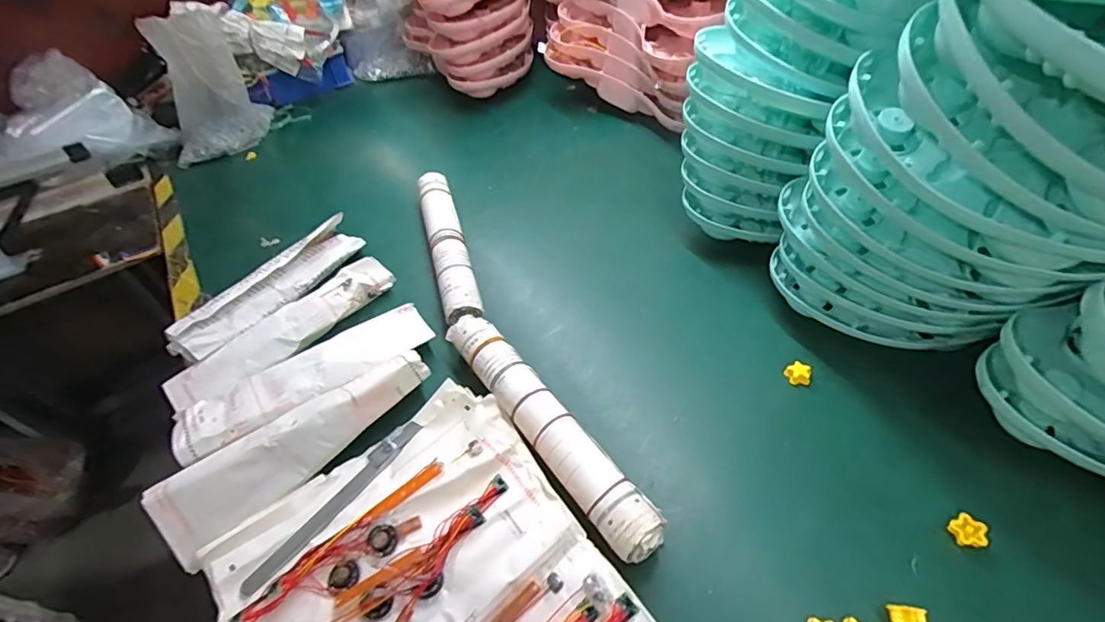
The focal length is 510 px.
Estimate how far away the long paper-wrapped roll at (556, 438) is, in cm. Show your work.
Edge pixels: (464, 316), (653, 553)
Physical size: about 31.9 cm
Size in pixels = sqrt((653 - 464)^2 + (553 - 316)^2) = 303 px
Distance = focal length * physical size / size in pixels = 510 * 31.9 / 303 = 53.7 cm
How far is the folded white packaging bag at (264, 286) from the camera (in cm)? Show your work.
Edge pixels: (173, 354), (348, 235)
Physical size: about 28.5 cm
Size in pixels = sqrt((348 - 173)^2 + (354 - 235)^2) = 212 px
Distance = focal length * physical size / size in pixels = 510 * 28.5 / 212 = 68.6 cm
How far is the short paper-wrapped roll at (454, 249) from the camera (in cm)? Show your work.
Edge pixels: (428, 172), (465, 316)
Physical size: about 21.3 cm
Size in pixels = sqrt((465 - 428)^2 + (316 - 172)^2) = 149 px
Distance = focal length * physical size / size in pixels = 510 * 21.3 / 149 = 72.9 cm
